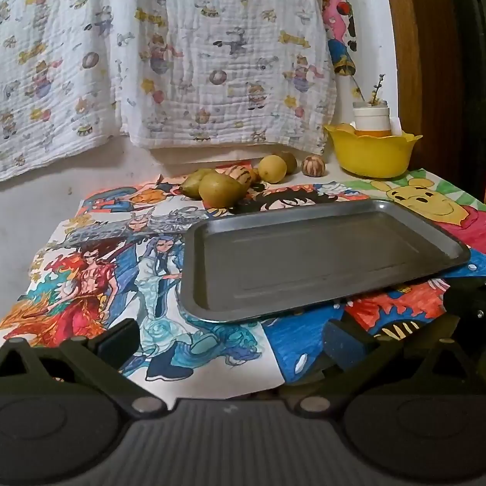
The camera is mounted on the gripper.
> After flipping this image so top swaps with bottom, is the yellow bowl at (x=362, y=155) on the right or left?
Right
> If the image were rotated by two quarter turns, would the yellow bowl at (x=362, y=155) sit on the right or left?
Left
